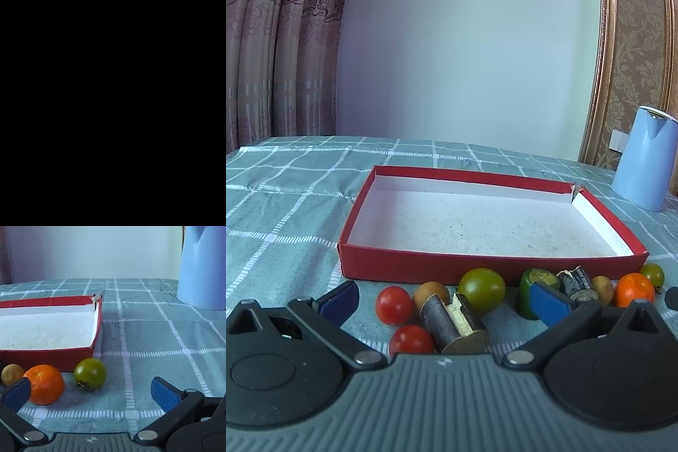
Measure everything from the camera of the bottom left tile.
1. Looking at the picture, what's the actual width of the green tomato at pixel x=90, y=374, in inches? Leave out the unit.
1.4
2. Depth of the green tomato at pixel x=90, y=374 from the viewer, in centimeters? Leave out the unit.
19.5
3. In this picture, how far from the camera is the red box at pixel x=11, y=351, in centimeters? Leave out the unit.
21.7
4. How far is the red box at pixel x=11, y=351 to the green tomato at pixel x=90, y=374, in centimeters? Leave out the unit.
10.0
